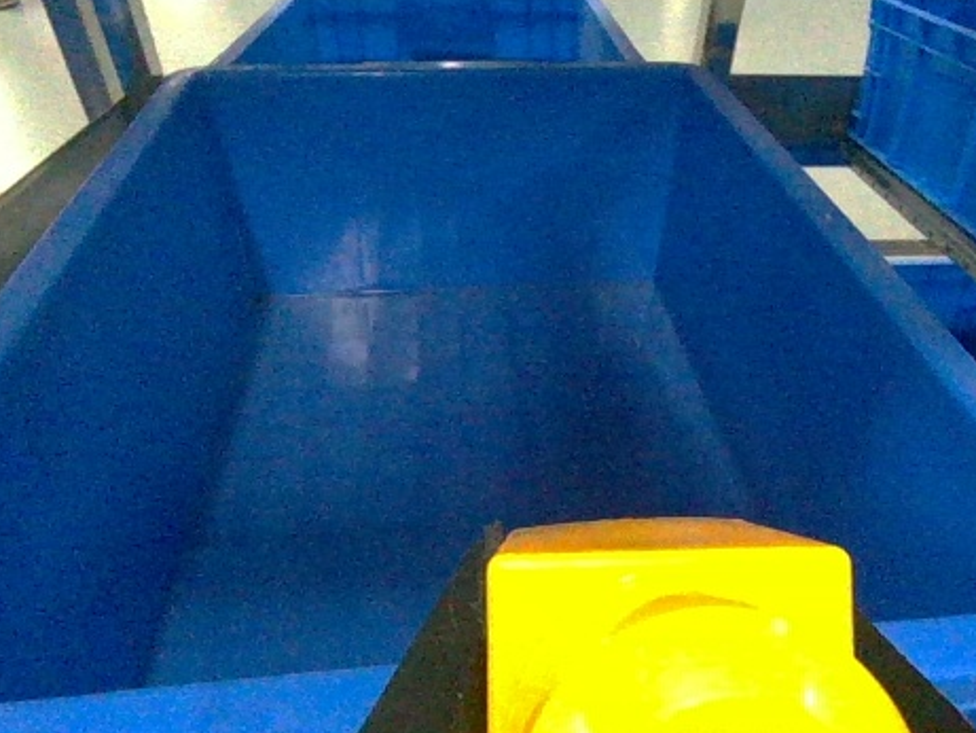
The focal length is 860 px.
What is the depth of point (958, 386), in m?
0.29
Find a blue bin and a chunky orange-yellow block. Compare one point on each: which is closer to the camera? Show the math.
Blue bin: pixel (318, 22), depth ≈ 95.8 cm
Chunky orange-yellow block: pixel (691, 725), depth ≈ 6.0 cm
Compare the depths: 6.0 < 95.8
Closer to the camera: chunky orange-yellow block
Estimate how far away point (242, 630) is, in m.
0.42
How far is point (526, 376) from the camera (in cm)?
58.3
